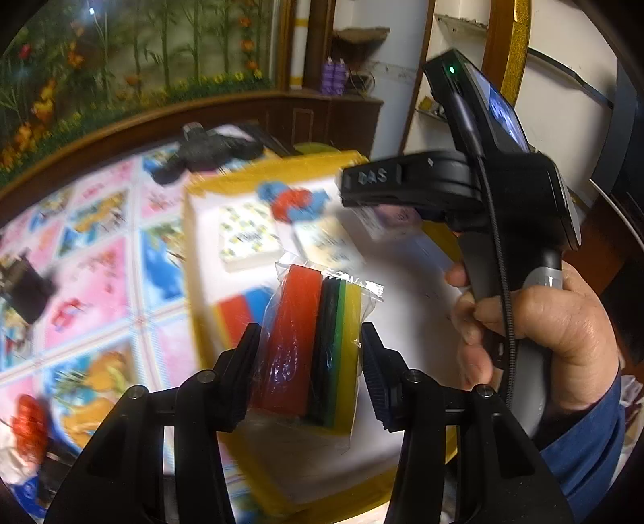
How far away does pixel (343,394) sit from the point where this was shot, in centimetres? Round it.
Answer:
9
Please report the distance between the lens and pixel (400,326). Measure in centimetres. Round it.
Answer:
19
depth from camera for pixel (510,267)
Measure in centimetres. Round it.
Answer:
9
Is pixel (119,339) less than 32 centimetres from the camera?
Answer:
yes
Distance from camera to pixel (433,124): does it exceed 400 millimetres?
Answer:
yes
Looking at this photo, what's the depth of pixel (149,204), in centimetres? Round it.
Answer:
29
